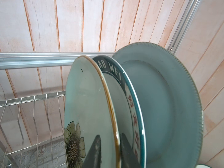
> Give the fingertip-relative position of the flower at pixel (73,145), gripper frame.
61 mm to the left, 88 mm down and 53 mm forward
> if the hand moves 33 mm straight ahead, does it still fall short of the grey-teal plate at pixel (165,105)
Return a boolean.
True
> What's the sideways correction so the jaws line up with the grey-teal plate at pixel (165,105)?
77 mm to the right
